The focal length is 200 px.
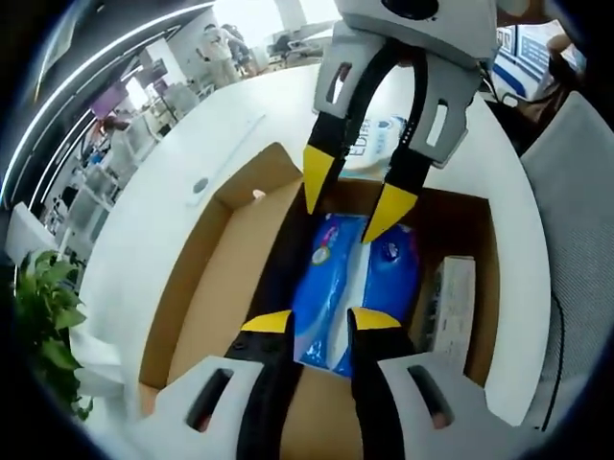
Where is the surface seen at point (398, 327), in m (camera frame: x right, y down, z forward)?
(0.039, 0.049, 0.080)

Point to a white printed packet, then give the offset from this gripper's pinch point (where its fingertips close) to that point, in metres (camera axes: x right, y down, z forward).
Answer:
(379,144), offset (0.071, -0.134, 0.076)

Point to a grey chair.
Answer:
(576, 240)

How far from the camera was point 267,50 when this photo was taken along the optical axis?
309.4 centimetres

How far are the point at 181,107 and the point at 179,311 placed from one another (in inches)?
128.88

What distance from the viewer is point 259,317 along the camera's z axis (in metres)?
0.097

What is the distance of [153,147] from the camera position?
4.993ft

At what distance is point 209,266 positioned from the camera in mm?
225

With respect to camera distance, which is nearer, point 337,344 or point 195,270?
point 337,344

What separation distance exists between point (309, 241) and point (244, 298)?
0.076 metres

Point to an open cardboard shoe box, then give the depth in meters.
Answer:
[188, 287], 0.209 meters

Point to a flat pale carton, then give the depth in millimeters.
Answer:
(456, 299), 109 millimeters

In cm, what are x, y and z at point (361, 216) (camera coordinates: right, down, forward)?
(3.9, -0.5, 17.2)

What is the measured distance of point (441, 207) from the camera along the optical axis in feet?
0.449

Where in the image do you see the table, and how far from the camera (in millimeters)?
(153,206), 373 millimeters

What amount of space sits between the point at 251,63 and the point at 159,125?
2318mm

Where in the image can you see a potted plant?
[43, 321]

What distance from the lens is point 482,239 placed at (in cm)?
11.7

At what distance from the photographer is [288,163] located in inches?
6.46

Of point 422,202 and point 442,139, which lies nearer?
point 442,139

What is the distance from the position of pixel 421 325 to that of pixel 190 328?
24.3cm

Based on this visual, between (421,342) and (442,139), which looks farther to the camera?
(421,342)

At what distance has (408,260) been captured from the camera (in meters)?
0.148
